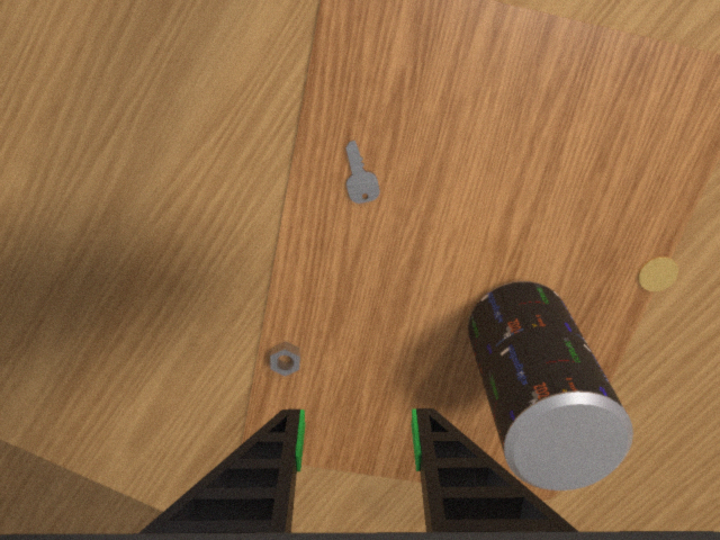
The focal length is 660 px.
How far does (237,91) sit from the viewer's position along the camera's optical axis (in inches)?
14.75

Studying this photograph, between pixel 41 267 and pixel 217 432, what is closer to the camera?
pixel 41 267

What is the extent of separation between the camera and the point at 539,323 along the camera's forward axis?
38.3 centimetres

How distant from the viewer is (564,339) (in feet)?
1.213

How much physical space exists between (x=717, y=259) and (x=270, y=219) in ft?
0.946

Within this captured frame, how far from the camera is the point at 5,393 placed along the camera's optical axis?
1.538 ft

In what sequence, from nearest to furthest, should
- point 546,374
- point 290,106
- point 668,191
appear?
point 546,374 → point 290,106 → point 668,191

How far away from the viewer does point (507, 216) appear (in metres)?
0.411

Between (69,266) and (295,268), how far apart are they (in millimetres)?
144

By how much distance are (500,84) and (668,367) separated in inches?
9.55

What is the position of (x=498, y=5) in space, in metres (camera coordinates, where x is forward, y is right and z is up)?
(0.354, 0.074, 0.141)

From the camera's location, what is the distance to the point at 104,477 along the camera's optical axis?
50.8 cm

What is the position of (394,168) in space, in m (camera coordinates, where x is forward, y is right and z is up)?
(0.395, 0.020, 0.060)

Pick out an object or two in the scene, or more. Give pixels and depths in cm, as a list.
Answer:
- nut (285, 366): 45.3 cm
- can (546, 389): 33.3 cm
- key (360, 177): 39.3 cm
- coin (658, 273): 43.0 cm

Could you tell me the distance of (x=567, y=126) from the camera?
38.5 centimetres

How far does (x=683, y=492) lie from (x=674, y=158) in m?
0.285

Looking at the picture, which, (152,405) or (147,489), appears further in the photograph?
(147,489)

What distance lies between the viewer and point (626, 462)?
1.679ft
